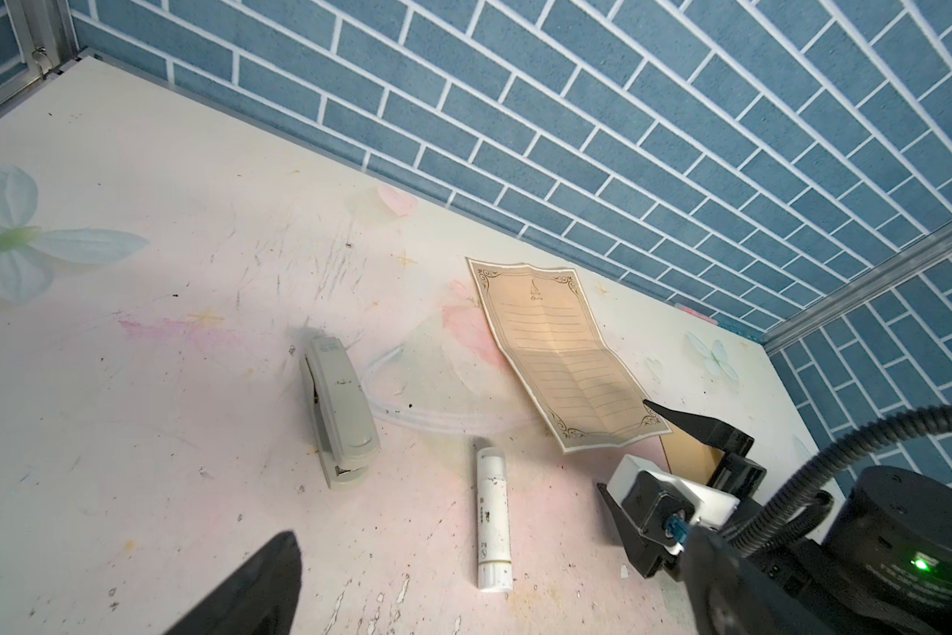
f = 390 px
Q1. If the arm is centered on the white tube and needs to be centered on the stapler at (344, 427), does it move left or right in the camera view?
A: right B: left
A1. B

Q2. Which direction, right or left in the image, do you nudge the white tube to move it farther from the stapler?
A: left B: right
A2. B

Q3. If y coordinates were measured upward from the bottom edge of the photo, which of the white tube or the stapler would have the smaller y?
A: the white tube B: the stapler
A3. A

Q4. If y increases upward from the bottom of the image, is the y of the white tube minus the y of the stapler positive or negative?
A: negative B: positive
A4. A

